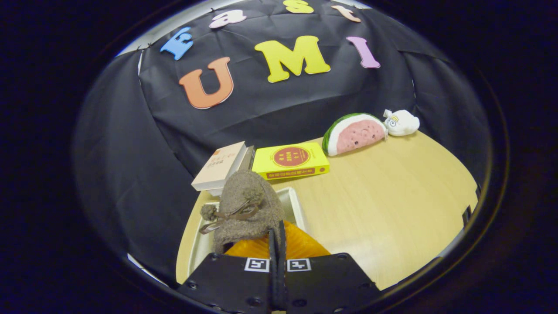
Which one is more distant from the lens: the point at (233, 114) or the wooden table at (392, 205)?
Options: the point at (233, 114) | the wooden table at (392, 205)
the point at (233, 114)
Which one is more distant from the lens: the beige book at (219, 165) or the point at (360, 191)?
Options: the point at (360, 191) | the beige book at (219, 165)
the beige book at (219, 165)
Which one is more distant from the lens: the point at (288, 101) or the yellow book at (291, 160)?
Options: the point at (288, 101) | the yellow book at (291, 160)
the point at (288, 101)
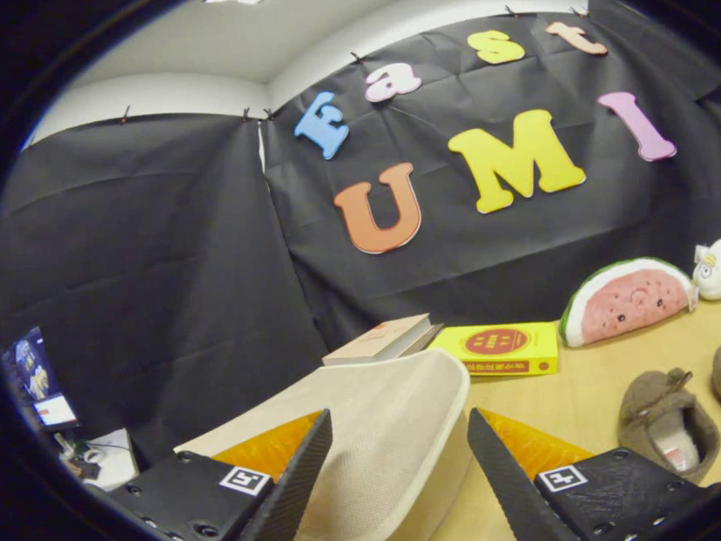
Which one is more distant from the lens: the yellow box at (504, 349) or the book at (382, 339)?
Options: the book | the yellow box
the book
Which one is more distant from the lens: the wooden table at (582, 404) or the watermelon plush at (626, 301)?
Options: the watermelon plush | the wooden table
the watermelon plush
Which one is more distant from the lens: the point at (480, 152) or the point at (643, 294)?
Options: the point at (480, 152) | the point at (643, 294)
the point at (480, 152)
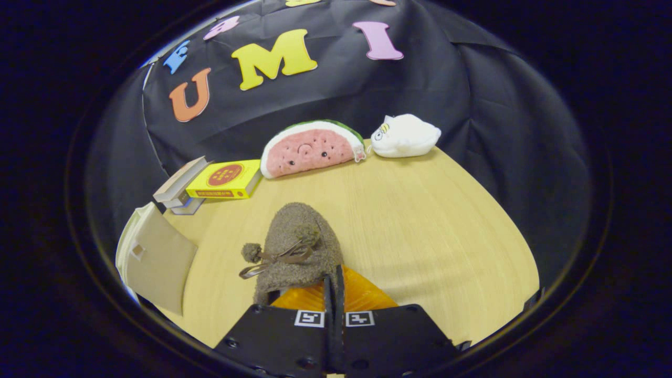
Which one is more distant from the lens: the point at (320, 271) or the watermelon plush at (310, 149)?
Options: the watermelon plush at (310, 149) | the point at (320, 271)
the watermelon plush at (310, 149)
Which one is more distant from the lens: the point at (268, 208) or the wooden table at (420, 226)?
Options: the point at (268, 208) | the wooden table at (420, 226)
the point at (268, 208)
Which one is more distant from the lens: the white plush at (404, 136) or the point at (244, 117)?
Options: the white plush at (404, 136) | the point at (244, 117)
the point at (244, 117)
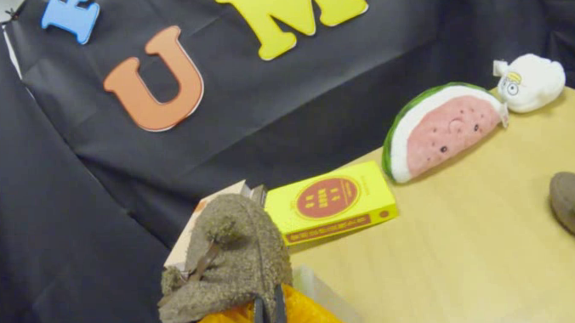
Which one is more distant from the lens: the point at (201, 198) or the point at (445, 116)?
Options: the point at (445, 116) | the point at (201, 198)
the point at (201, 198)
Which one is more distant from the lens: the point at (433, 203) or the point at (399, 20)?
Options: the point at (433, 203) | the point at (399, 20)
the point at (399, 20)
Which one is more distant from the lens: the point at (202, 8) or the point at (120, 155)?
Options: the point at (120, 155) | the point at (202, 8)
the point at (120, 155)
